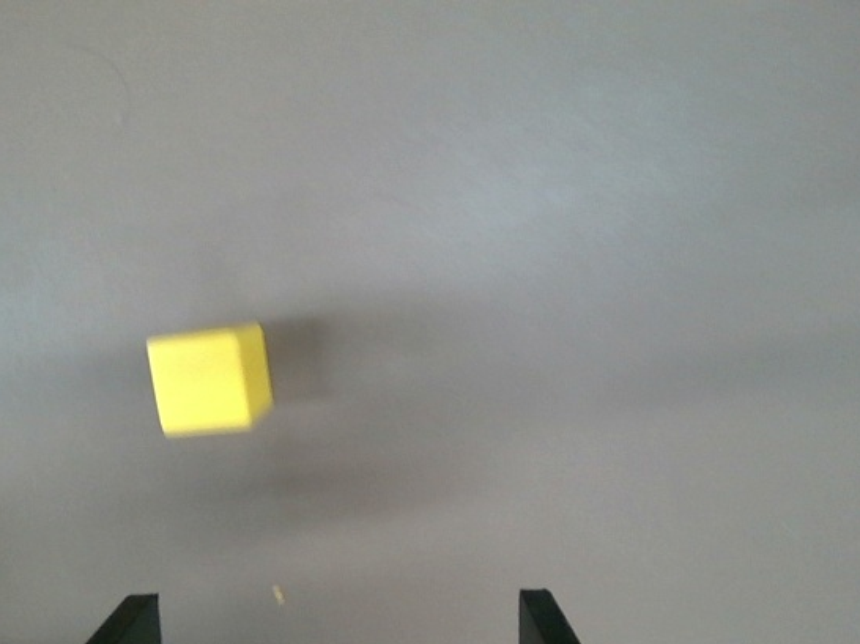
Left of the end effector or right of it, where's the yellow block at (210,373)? left
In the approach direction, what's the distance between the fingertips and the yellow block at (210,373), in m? 0.164
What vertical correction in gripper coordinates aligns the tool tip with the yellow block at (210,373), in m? up by 0.045
